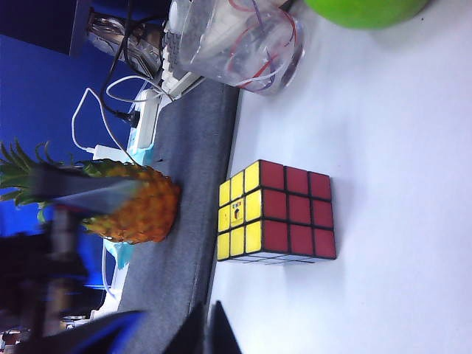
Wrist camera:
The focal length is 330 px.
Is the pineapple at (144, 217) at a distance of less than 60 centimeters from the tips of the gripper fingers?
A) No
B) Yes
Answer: B
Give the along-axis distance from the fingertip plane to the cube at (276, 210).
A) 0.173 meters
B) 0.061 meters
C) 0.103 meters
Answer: C
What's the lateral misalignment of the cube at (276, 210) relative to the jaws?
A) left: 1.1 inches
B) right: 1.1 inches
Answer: B
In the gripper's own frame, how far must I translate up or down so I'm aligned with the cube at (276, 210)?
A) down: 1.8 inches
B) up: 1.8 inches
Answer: A
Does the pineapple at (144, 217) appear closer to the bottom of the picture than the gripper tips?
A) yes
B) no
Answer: B
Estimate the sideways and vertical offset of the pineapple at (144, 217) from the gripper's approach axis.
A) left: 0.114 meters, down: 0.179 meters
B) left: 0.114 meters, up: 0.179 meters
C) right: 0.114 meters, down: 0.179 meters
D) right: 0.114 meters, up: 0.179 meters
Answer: A
